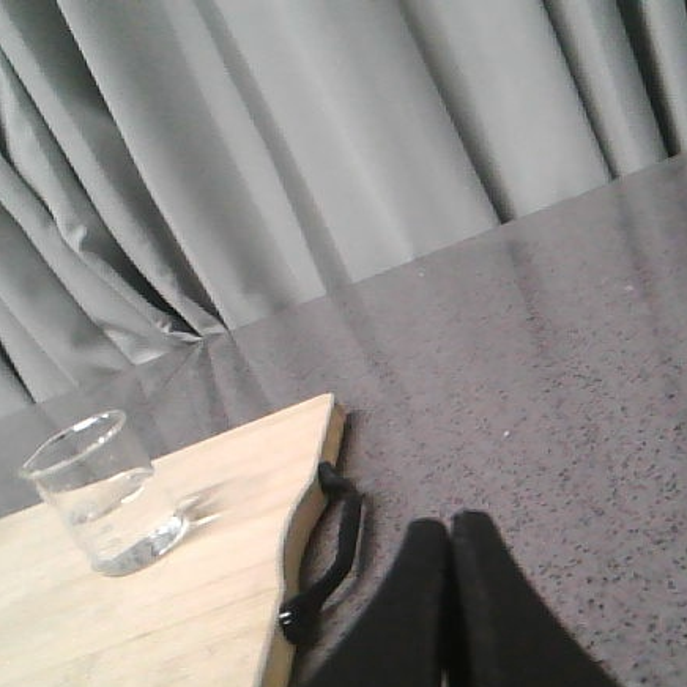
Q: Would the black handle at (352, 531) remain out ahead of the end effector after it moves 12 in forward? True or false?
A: False.
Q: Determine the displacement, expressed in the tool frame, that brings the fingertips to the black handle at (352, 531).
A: 1.6 in to the left; 4.2 in down; 6.9 in forward.
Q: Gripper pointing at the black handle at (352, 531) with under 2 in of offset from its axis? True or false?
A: False.
